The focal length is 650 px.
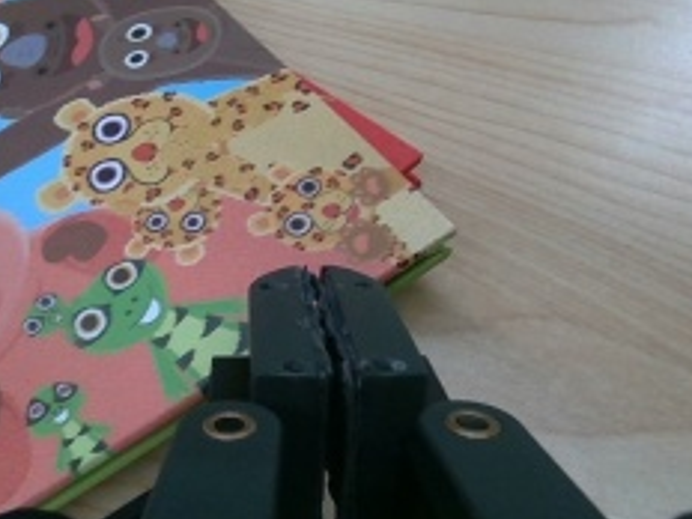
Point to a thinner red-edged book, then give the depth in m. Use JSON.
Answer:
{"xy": [386, 138], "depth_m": 0.149}

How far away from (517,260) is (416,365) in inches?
3.01

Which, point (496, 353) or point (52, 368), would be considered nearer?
point (52, 368)

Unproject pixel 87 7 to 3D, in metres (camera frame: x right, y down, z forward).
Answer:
(-0.067, -0.066, 0.164)

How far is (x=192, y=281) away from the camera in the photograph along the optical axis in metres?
0.118

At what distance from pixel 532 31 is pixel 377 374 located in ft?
0.464

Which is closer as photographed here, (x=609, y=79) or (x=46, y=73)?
(x=46, y=73)

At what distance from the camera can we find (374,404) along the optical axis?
7.2 cm

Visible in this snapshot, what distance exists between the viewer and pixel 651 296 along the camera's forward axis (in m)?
0.139

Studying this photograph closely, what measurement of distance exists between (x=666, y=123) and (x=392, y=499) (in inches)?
5.02

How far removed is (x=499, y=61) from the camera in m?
0.178

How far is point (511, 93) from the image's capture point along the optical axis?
0.562 ft

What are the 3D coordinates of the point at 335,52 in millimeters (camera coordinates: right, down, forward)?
(-4, -57, 182)

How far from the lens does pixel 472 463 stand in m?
0.063

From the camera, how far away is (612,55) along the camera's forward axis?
0.177 m

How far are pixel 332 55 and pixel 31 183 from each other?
0.090 meters

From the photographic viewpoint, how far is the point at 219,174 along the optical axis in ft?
0.433

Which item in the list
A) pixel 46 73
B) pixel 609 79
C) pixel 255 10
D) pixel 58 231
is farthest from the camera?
pixel 255 10
